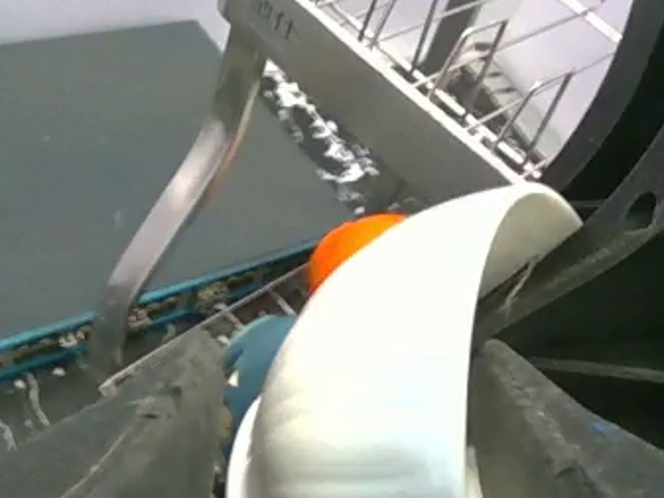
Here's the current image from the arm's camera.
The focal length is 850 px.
<question>I need to know: is the point at (259, 75) nearer the camera than the point at (475, 168) is?</question>
<answer>No</answer>
<question>need distance the point at (475, 168) to the point at (178, 130)
Use mm.</question>
<answer>I'd say 488 millimetres.</answer>
<question>The point at (288, 243) from the point at (259, 75), distance (mm)?</question>
<answer>My estimate is 305 millimetres.</answer>
